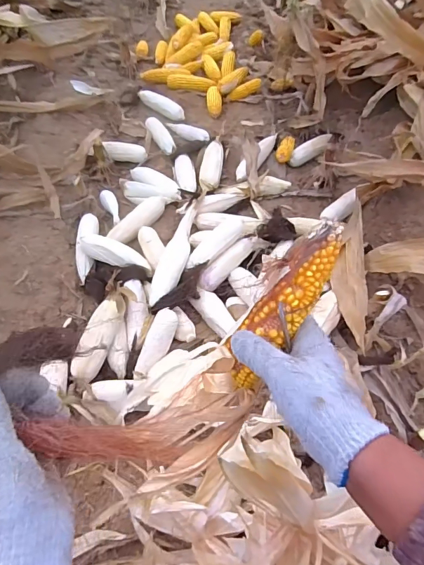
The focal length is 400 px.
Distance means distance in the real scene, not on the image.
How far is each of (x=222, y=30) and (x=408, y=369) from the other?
1604 millimetres

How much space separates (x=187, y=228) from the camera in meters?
1.055

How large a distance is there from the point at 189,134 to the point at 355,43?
1.984 ft

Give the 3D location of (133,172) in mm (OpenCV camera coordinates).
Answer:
(-239, -336, 1238)

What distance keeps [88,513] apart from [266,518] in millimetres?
348

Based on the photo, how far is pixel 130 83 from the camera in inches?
63.07

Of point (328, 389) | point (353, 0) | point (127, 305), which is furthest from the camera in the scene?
point (353, 0)

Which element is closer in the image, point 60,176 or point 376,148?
point 60,176

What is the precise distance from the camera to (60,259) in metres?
1.050

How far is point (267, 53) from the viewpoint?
5.311 ft

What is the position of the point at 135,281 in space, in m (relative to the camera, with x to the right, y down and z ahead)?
(-0.180, -0.002, 0.958)

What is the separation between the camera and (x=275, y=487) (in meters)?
0.528

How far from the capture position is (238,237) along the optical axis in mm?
1007

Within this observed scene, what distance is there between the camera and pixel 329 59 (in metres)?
1.310

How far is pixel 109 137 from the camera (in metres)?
1.369

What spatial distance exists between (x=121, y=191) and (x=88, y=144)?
16.5 cm

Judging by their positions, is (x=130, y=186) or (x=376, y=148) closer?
(x=130, y=186)

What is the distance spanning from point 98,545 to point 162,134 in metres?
1.115

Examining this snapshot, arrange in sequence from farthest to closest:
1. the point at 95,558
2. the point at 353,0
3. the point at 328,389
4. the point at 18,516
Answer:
the point at 353,0, the point at 95,558, the point at 328,389, the point at 18,516

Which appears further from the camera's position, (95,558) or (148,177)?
(148,177)

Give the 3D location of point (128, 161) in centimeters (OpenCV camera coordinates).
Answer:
(-26.4, -38.4, 128.3)

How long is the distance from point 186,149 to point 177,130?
0.107 metres

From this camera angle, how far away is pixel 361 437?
31.3 cm
